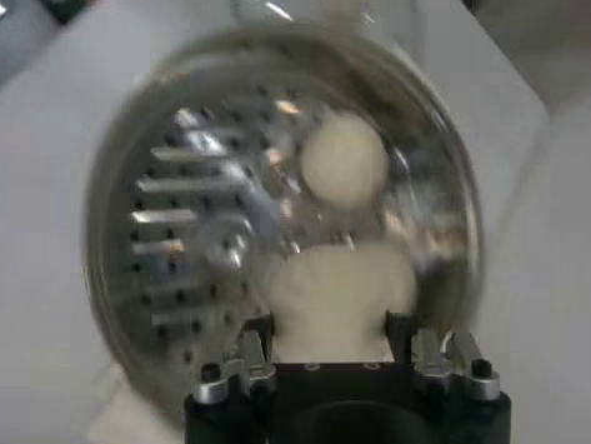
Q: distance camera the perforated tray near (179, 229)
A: 31.5 cm
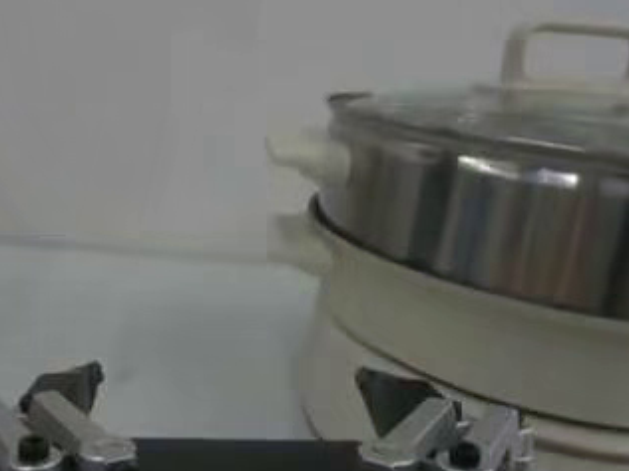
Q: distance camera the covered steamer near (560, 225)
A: 30.6 cm
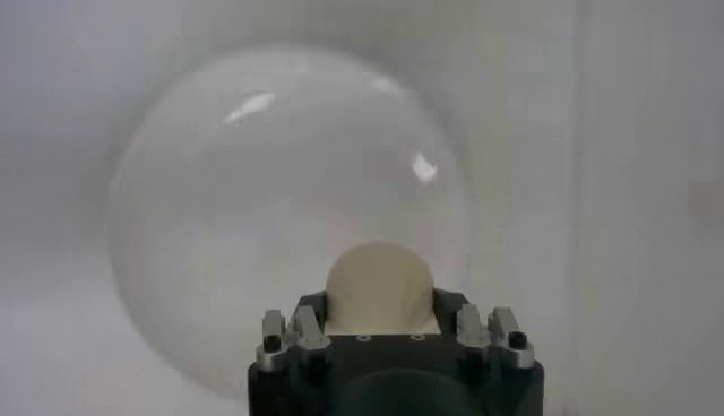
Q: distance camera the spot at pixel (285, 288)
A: 34.1 cm
